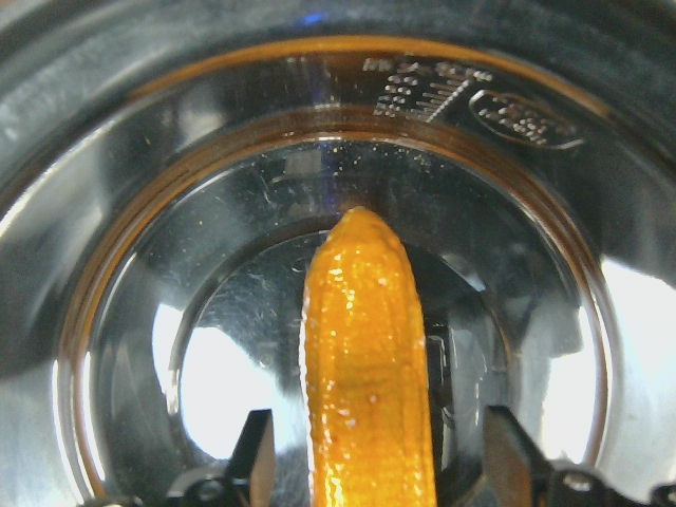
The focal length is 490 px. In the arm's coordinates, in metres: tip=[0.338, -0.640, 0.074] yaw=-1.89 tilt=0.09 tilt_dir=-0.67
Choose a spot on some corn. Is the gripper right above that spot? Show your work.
Corn: at (363, 360)
Going straight down, the gripper lands at: (377, 433)
Gap right in the picture ≈ -0.005 m
Gap up in the picture ≈ 0.027 m
Picture right, in the arm's axes = (cos(yaw), sin(yaw)) = (cos(-1.89), sin(-1.89)) = (-0.314, -0.949)
Picture up, in the arm's axes = (-sin(yaw), cos(yaw)) = (0.949, -0.314)
Move = gap right × picture right + gap up × picture up = -0.005 × (-0.314, -0.949) + 0.027 × (0.949, -0.314) = (0.027, -0.004) m
New position = tip + move = (0.338, -0.640) + (0.027, -0.004) = (0.365, -0.644) m
Length of the move = √(0.027² + (-0.004)²) = 0.027 m
Lined up (within 0.02 m)? 0.027 ≥ 0.02, so no
